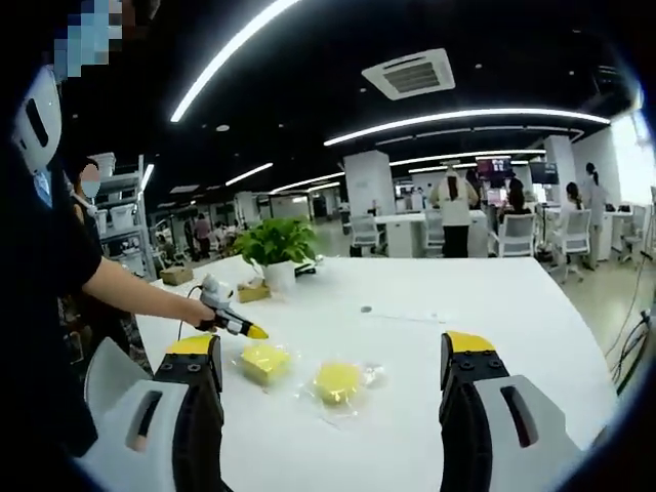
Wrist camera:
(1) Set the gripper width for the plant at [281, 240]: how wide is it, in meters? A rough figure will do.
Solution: 0.19
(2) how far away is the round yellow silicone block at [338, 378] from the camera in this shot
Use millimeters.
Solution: 328
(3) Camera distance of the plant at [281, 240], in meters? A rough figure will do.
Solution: 0.88
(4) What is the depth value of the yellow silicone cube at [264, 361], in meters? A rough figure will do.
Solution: 0.39
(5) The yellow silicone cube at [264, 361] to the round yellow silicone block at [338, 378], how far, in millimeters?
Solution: 162
